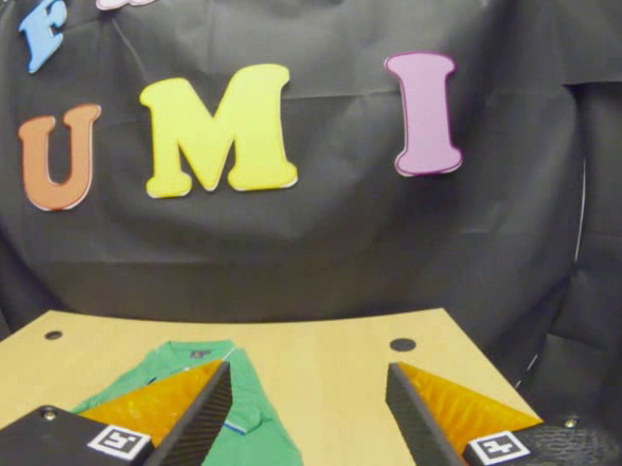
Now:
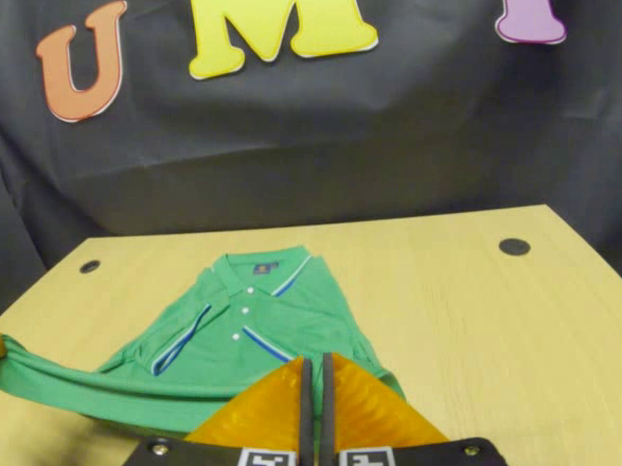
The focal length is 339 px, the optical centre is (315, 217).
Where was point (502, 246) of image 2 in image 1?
[393, 344]
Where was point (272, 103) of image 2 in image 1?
[211, 226]
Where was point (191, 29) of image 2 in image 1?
[150, 150]
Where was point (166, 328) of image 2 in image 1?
[120, 396]
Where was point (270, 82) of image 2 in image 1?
[211, 208]
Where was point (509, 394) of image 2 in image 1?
[373, 455]
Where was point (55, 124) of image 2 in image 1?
[30, 208]
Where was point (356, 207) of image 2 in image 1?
[276, 310]
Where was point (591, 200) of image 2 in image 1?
[489, 299]
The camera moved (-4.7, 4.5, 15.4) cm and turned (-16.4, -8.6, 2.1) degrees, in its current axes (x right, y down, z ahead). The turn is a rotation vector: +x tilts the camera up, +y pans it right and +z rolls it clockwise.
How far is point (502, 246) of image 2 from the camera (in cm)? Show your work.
Same point in image 1: (393, 344)
Lens distortion: too large to triangulate
Estimated depth ≈ 48.4 cm
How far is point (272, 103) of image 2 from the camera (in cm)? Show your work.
Same point in image 1: (211, 226)
Lens distortion: too large to triangulate
Estimated depth ≈ 56.3 cm
